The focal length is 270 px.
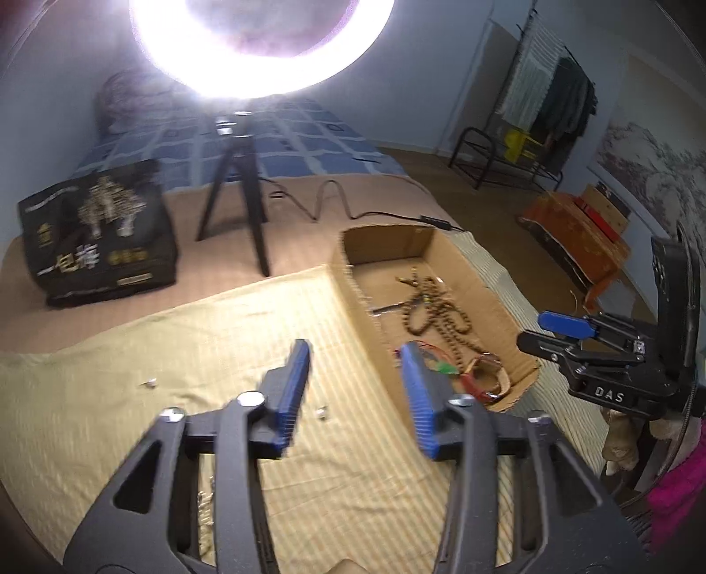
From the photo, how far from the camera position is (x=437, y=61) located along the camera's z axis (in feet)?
4.43

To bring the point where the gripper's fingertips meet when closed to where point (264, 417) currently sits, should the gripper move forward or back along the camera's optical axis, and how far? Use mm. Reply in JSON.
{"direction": "back", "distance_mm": 60}

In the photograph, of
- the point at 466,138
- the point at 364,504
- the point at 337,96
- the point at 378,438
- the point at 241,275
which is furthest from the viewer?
the point at 466,138

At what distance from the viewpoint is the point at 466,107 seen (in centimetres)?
170.9

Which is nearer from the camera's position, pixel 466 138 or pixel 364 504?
pixel 364 504

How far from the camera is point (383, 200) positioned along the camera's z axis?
0.54 meters

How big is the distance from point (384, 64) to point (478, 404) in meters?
1.84

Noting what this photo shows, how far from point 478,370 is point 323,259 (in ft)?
0.84

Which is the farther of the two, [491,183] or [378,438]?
[491,183]

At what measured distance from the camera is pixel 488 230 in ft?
4.26

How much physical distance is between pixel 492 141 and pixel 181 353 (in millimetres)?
1903

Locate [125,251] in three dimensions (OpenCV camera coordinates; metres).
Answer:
(-0.263, -0.031, 0.231)

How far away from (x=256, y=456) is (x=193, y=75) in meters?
0.28

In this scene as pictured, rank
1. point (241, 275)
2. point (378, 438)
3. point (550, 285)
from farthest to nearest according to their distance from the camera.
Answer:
point (550, 285), point (241, 275), point (378, 438)

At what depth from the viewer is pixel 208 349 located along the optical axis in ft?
0.81

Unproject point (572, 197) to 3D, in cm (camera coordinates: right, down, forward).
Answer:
(160.4, -60.0, 145.3)

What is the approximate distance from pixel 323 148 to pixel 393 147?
4.291ft

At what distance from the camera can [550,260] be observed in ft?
4.25

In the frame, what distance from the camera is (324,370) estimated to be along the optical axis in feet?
0.87

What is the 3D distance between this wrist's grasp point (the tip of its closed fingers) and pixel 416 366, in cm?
4.2

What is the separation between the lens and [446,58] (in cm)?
133.7

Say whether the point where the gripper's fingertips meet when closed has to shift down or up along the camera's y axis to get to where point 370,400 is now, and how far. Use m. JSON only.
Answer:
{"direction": "down", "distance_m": 0.087}

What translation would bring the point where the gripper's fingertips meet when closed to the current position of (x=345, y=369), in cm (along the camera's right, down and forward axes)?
(-0.8, 5.9, 14.1)

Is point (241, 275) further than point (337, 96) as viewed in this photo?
No

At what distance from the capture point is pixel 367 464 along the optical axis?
0.680 ft

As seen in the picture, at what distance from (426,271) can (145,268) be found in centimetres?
38.6

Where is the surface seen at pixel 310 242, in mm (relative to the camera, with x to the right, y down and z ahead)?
(-64, -55, 402)
